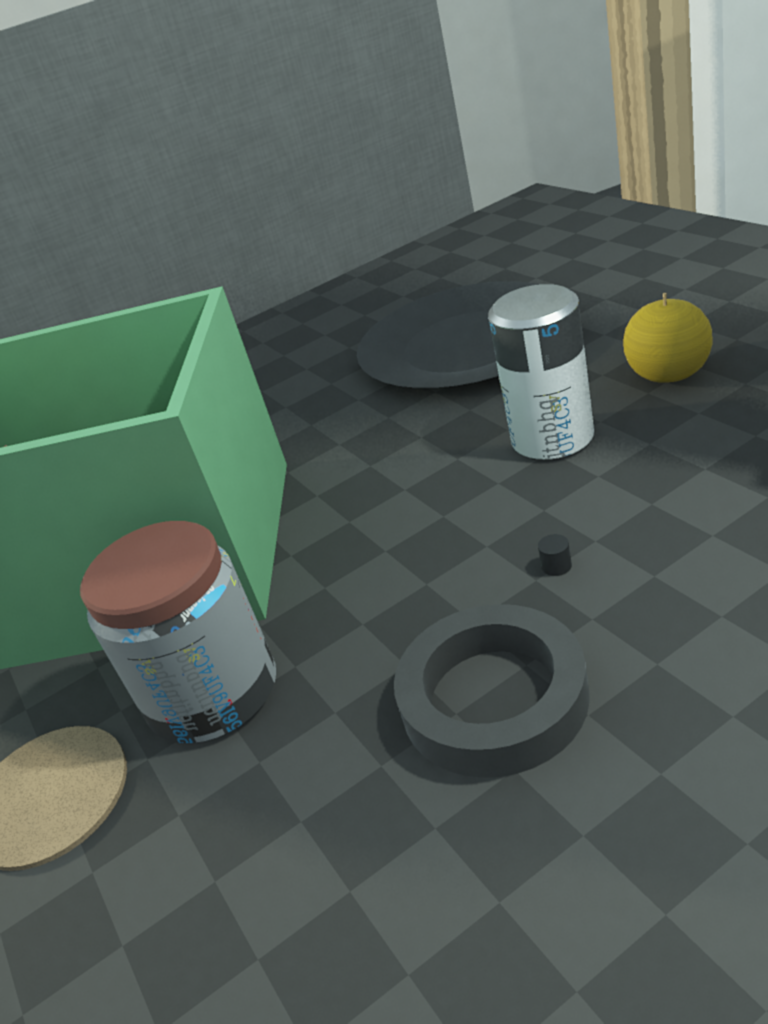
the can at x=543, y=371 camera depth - 658 mm
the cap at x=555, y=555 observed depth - 592 mm
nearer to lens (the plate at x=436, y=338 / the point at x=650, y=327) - The point at x=650, y=327
